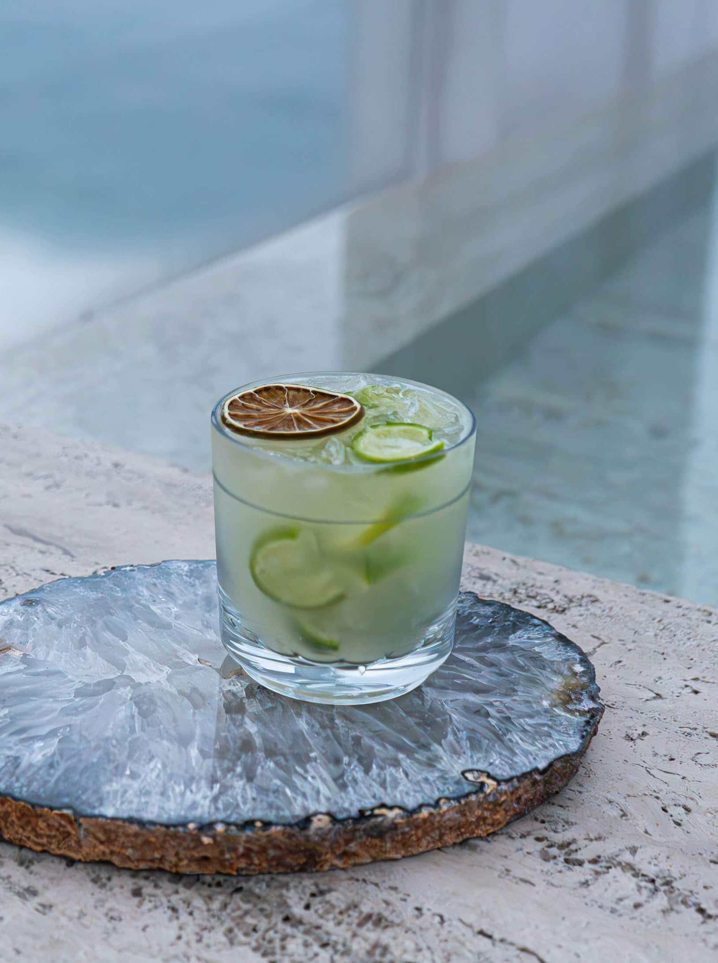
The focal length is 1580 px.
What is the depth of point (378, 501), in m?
0.493
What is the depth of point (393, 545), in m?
0.500
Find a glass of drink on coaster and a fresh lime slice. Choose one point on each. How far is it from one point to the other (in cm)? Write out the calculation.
Glass of drink on coaster: pixel (339, 530), depth ≈ 49.4 cm
Fresh lime slice: pixel (294, 569), depth ≈ 50.1 cm
Offset in the image plane ≈ 1.9 cm
Depth offset = 50.1 − 49.4 = 0.7 cm
Total distance = √(offset in the image plane² + depth offset²) = √(1.9² + 0.7²) = 2.0 cm
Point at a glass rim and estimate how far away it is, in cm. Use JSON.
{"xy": [321, 463], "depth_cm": 48.8}
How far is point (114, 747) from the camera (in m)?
0.494
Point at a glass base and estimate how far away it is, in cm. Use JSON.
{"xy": [335, 673], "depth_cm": 51.6}
